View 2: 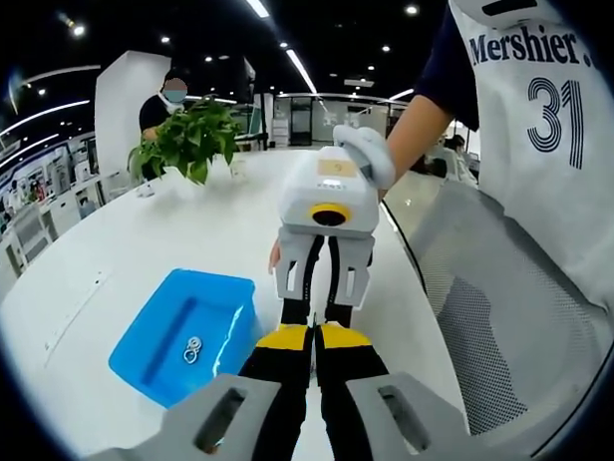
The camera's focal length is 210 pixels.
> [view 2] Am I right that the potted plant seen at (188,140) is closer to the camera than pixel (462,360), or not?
no
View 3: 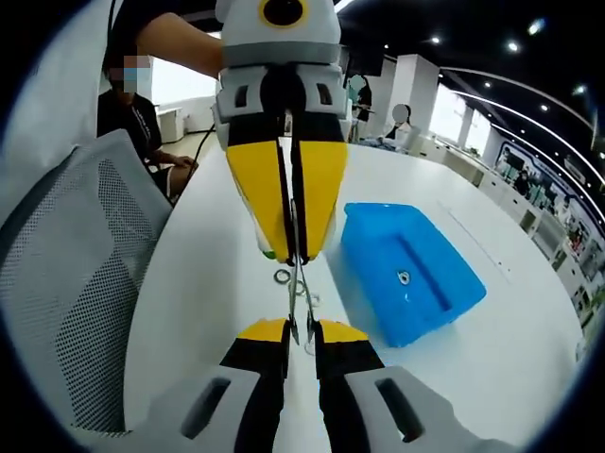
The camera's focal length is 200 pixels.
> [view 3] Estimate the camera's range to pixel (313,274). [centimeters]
21.0 centimeters
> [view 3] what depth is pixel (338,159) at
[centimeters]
8.1 centimeters
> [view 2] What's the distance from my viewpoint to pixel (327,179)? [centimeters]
13.0 centimeters
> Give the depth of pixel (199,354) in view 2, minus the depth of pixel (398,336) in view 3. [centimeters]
4.3 centimeters
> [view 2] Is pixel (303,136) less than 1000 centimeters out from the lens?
yes
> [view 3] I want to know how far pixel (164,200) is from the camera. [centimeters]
25.5 centimeters
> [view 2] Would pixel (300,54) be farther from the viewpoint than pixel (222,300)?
yes
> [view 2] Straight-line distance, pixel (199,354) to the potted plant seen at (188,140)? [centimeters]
53.0 centimeters
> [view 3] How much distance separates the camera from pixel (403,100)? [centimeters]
308.6 centimeters
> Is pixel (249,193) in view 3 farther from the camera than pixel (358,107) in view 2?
no
